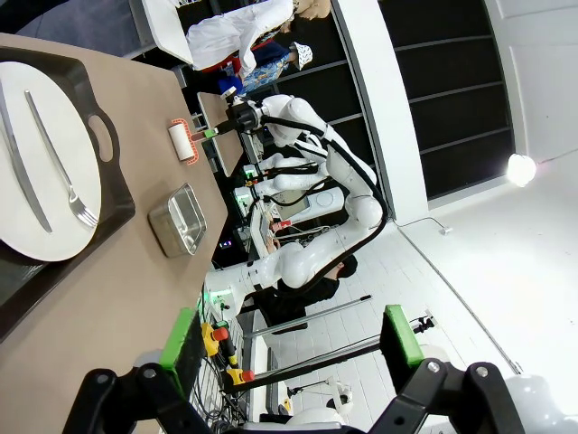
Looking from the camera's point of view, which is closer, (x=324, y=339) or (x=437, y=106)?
(x=324, y=339)

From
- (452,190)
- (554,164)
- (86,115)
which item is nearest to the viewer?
(86,115)

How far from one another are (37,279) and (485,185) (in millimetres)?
6014

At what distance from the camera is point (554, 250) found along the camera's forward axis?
3021 mm

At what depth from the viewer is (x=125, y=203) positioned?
498 mm

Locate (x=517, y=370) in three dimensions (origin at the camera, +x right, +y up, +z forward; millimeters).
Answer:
(1942, -1250, 2091)

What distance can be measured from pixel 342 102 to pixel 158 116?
4.141 m

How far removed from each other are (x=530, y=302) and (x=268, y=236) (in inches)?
107.37

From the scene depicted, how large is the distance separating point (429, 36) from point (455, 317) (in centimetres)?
401.7

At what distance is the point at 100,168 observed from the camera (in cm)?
46.7

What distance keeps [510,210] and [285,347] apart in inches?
147.68

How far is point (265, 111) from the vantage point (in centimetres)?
100.8

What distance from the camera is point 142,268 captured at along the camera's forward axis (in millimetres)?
525

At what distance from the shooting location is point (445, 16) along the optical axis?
404.0 cm

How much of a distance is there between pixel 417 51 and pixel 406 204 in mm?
2403

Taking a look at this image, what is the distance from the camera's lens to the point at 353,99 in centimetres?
451.0

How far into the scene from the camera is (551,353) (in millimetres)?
2028

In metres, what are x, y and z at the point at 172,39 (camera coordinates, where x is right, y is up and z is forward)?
(-0.492, 0.781, 1.197)

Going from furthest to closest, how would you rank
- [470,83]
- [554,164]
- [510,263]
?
[470,83], [554,164], [510,263]

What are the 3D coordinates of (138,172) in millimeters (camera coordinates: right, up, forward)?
(-305, 102, 618)

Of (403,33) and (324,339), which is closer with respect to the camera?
(324,339)

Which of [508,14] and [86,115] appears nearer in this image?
[86,115]

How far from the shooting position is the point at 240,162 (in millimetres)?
3037
